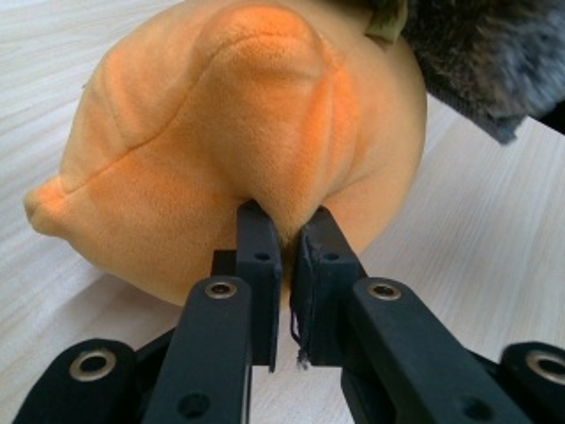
**Is the separation between the spot at [336, 262] and the camera under 160 millimetres? Answer yes or no.**
Yes.

**Tell me the distance between the spot at [258, 66] and the spot at [336, 262].**
roughly 43 millimetres

**Give the depth of the spot at [90, 105] relative to the camera.**
Somewhere near 103 millimetres.

**Camera-wise, the spot at [34, 241] or the spot at [228, 99], which is closer?**
The spot at [228, 99] sits closer.

**does the spot at [258, 66] sit further than 36 millimetres away from the lens
Answer yes or no.**
Yes.

**Between the spot at [126, 151] and the spot at [228, 99], what's the distance?**
Somewhere around 33 millimetres.

**distance camera the spot at [126, 151]**
Around 97 millimetres.

**Range to the spot at [108, 179]?**
101 millimetres.

